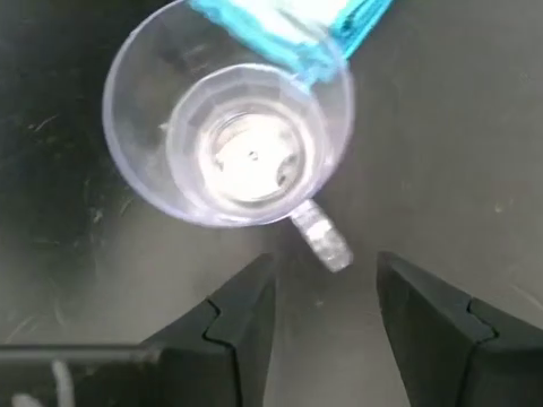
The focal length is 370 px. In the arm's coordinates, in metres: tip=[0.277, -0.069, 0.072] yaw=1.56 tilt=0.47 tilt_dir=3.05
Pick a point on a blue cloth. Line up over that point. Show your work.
Blue cloth: pixel (295, 52)
Spot straight below the gripper: (309, 263)
Gap right in the image ≈ -0.007 m
Gap up in the image ≈ 0.106 m
Image right, in the arm's axes = (cos(yaw), sin(yaw)) = (cos(1.56), sin(1.56)) = (0.011, 1.000)
Image up, in the arm's axes = (-sin(yaw), cos(yaw)) = (-1.000, 0.011)
Move = gap right × image right + gap up × image up = -0.007 × (0.011, 1.000) + 0.106 × (-1.000, 0.011) = (-0.106, -0.006) m
Goal = tip + move = (0.277, -0.069) + (-0.106, -0.006) = (0.171, -0.075) m
Length of the move = √((-0.106)² + (-0.006)²) = 0.106 m
Lined up before the move (within 0.02 m)? 0.106 ≥ 0.02, so no
